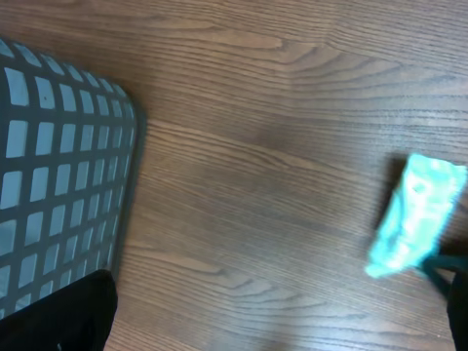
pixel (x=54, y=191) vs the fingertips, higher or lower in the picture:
higher
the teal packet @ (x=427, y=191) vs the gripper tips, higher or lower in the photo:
higher
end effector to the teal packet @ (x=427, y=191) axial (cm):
20.7
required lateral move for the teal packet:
right
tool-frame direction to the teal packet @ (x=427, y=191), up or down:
down
